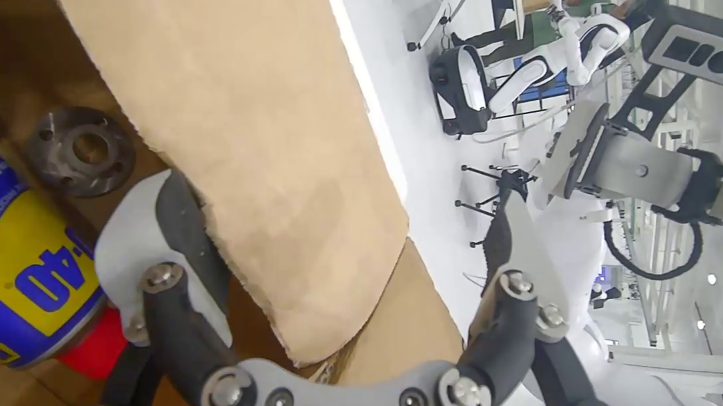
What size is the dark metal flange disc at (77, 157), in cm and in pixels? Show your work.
Actual size ~ 5.3 cm
Edge pixels: (57, 188), (107, 115)
Size in pixels = sqrt((107 - 57)**2 + (188 - 115)**2) = 88 px
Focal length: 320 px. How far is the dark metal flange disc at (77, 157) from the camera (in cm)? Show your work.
Distance from the camera = focal length * actual size / size in pixels = 320 * 5.3 / 88 = 19.3 cm
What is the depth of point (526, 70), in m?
2.380
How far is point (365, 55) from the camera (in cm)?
187.3
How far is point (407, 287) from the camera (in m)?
0.208
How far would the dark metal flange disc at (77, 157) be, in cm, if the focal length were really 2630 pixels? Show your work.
Distance from the camera = focal length * actual size / size in pixels = 2630 * 5.3 / 88 = 158.4 cm
